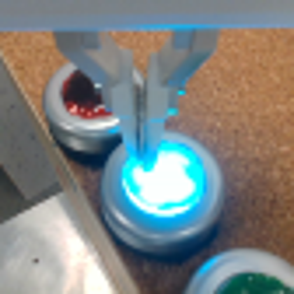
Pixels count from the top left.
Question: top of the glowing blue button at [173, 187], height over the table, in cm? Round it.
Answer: 5 cm

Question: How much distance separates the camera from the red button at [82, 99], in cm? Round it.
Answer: 22 cm

